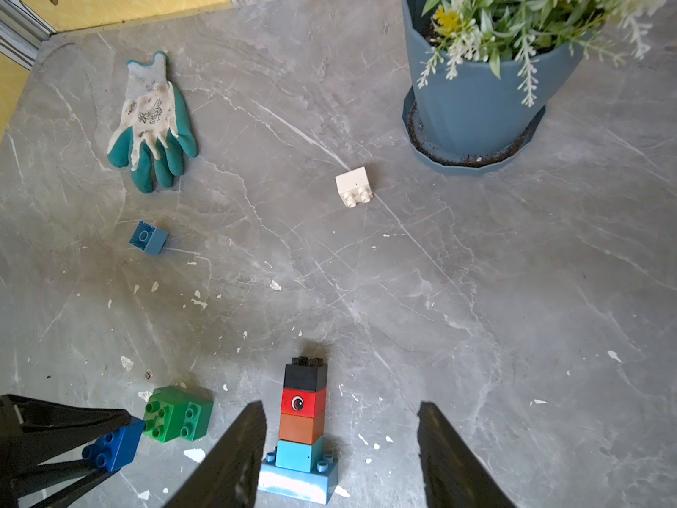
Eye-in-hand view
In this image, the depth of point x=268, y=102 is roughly 15.6 inches.
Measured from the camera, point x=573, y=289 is 10.0 inches away.
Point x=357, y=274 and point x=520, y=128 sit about 7.4 inches from each other.
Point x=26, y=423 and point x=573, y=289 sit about 15.9 inches from each other.
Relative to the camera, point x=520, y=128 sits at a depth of 9.7 inches.
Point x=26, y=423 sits 6.5 inches from the camera.
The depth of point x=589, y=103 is 11.2 inches.
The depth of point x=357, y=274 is 11.9 inches.
